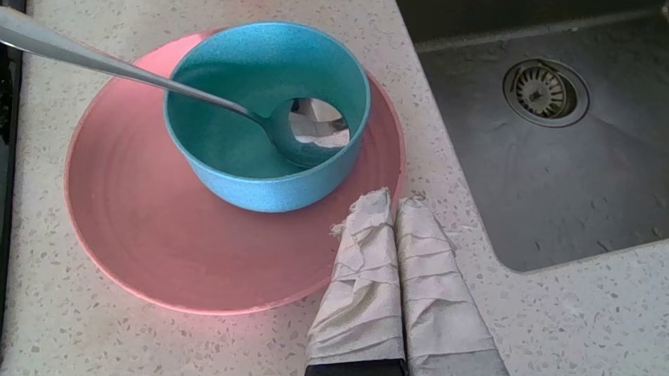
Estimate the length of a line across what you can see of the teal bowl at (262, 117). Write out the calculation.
True span ~ 12.0 cm
Endpoints: (239, 206), (288, 22)
Span in the image = sqrt((288 - 239)**2 + (206 - 22)**2) = 190 px
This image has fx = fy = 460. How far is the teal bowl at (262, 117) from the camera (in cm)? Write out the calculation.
Distance = focal length * true span / span in the image = 460 * 12.0 / 190 = 29.1 cm
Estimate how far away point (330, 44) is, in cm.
27.7
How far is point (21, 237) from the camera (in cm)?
27.9
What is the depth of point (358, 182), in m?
0.282
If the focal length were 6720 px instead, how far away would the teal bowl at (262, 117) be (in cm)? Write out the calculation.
Distance = focal length * true span / span in the image = 6720 * 12.0 / 190 = 424.4 cm
